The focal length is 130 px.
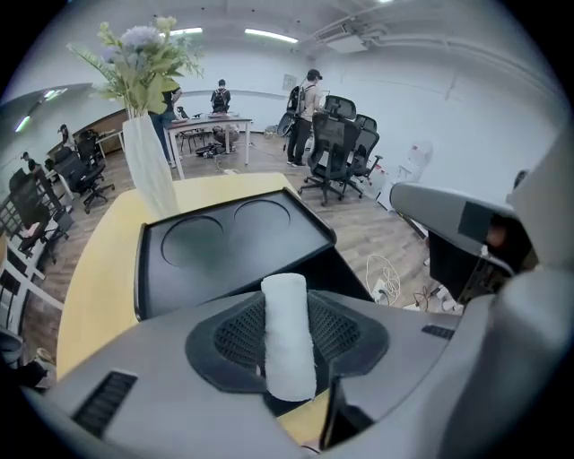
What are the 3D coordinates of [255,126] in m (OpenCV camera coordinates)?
(-1.097, -3.657, 4.180)

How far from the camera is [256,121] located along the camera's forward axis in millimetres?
4051

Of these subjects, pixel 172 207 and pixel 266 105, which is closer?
pixel 172 207

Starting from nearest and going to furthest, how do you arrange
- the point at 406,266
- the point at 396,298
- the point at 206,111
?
the point at 396,298 < the point at 406,266 < the point at 206,111

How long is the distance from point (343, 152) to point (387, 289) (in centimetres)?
139.4

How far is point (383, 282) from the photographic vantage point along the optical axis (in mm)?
1073

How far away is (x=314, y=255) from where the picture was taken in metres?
0.155

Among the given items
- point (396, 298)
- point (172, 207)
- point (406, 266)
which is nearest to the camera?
point (172, 207)

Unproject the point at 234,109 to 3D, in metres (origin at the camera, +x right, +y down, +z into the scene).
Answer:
(-1.676, -3.891, 3.467)

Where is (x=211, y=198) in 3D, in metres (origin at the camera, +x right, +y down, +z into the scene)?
(-0.185, -0.073, 0.309)

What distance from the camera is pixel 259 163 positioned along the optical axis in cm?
230.1

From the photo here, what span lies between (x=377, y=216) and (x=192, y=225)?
7.352 ft

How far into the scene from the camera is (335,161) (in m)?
1.311

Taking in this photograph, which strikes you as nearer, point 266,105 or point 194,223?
point 194,223

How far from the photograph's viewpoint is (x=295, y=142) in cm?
220.1

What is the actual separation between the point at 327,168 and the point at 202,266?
149.6 centimetres

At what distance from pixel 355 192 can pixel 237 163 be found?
2.128 meters

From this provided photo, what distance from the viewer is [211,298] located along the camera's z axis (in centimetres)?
10.4

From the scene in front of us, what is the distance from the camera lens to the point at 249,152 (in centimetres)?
266.2

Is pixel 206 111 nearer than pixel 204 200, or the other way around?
pixel 204 200

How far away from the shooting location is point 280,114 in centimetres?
411.0

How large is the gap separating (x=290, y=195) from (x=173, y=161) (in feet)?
8.895

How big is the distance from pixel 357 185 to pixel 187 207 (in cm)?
264.0
